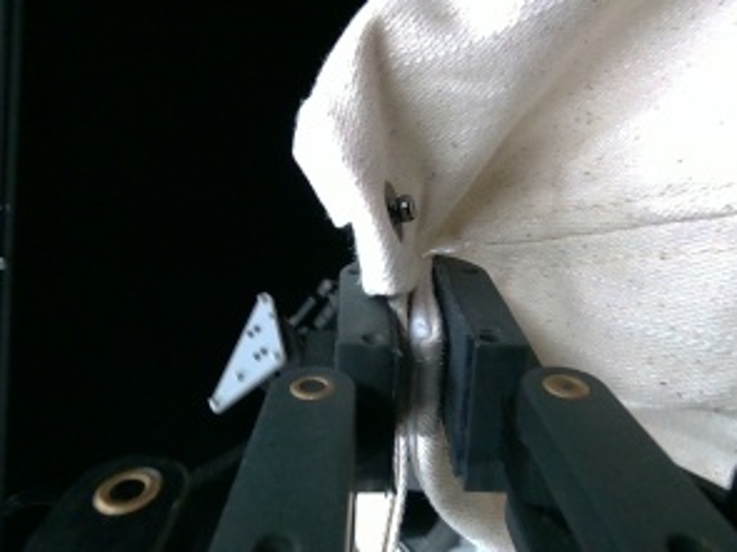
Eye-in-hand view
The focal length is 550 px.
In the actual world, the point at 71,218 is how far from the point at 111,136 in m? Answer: 0.175 m
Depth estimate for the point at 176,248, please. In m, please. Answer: 1.128 m
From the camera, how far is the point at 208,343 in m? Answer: 1.204 m
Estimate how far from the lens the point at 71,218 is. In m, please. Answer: 1.019 m
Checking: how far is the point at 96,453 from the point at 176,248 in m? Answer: 0.459 m
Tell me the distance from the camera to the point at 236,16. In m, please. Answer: 1.101 m
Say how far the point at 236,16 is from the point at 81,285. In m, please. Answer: 0.628 m
